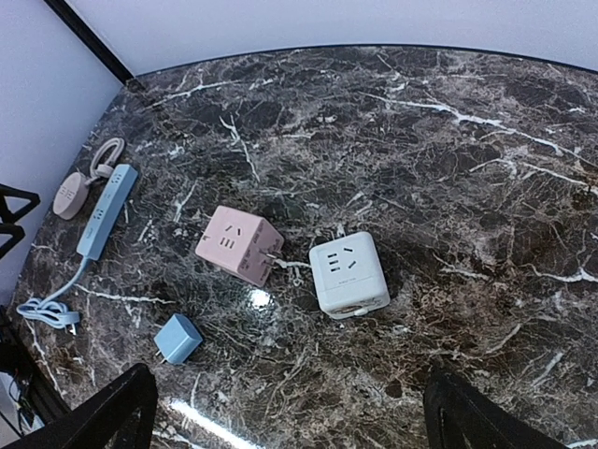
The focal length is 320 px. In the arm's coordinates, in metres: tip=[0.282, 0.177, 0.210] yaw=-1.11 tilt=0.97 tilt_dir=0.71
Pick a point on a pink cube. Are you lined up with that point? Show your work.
Pink cube: pixel (237, 238)
Where the gripper would land, going straight down: (368, 379)
Offset right in the image ≈ -0.106 m
Offset up in the image ≈ 0.132 m
Image right, in the arm's axes = (cos(yaw), sin(yaw)) = (cos(-1.11), sin(-1.11)) = (0.445, -0.896)
Image up, in the arm's axes = (-sin(yaw), cos(yaw)) = (0.896, 0.445)
Move = offset right × image right + offset up × image up = -0.106 × (0.445, -0.896) + 0.132 × (0.896, 0.445) = (0.071, 0.154) m
New position = tip + move = (0.282, 0.177) + (0.071, 0.154) = (0.353, 0.331) m
Length of the move = √(0.071² + 0.154²) = 0.170 m
Lined up (within 0.02 m)? 0.170 ≥ 0.02, so no
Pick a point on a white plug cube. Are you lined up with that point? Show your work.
White plug cube: pixel (351, 289)
Where the gripper would land, going straight down: (368, 379)
Offset right in the image ≈ -0.002 m
Offset up in the image ≈ 0.072 m
Image right, in the arm's axes = (cos(yaw), sin(yaw)) = (cos(-1.11), sin(-1.11)) = (0.445, -0.896)
Image up, in the arm's axes = (-sin(yaw), cos(yaw)) = (0.896, 0.445)
Move = offset right × image right + offset up × image up = -0.002 × (0.445, -0.896) + 0.072 × (0.896, 0.445) = (0.064, 0.034) m
New position = tip + move = (0.282, 0.177) + (0.064, 0.034) = (0.346, 0.211) m
Length of the move = √(0.064² + 0.034²) = 0.072 m
Lined up (within 0.02 m)? 0.072 ≥ 0.02, so no
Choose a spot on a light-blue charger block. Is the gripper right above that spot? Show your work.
Light-blue charger block: pixel (177, 339)
Where the gripper would land, going straight down: (368, 379)
Offset right in the image ≈ -0.196 m
Offset up in the image ≈ 0.041 m
Image right, in the arm's axes = (cos(yaw), sin(yaw)) = (cos(-1.11), sin(-1.11)) = (0.445, -0.896)
Image up, in the arm's axes = (-sin(yaw), cos(yaw)) = (0.896, 0.445)
Move = offset right × image right + offset up × image up = -0.196 × (0.445, -0.896) + 0.041 × (0.896, 0.445) = (-0.050, 0.194) m
New position = tip + move = (0.282, 0.177) + (-0.050, 0.194) = (0.232, 0.371) m
Length of the move = √((-0.050)² + 0.194²) = 0.200 m
Lined up (within 0.02 m)? 0.200 ≥ 0.02, so no
